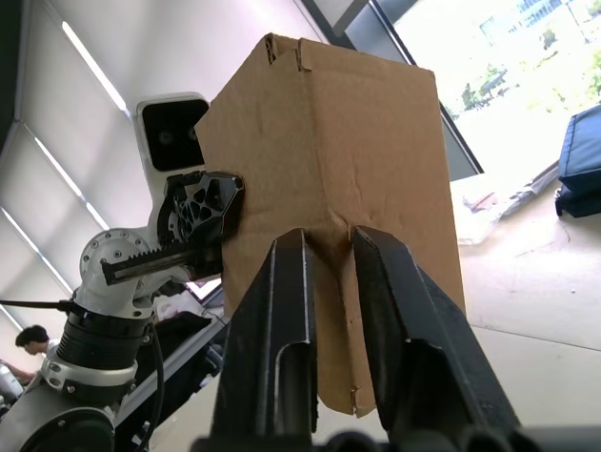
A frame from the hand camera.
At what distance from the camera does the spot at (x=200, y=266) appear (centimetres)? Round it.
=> 20 centimetres
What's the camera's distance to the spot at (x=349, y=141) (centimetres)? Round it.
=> 10 centimetres
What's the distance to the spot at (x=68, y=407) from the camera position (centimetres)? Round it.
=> 25 centimetres
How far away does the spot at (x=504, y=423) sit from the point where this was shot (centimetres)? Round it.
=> 5 centimetres
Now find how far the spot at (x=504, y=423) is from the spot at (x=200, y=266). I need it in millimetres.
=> 164 millimetres
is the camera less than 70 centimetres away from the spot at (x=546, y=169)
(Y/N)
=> Y
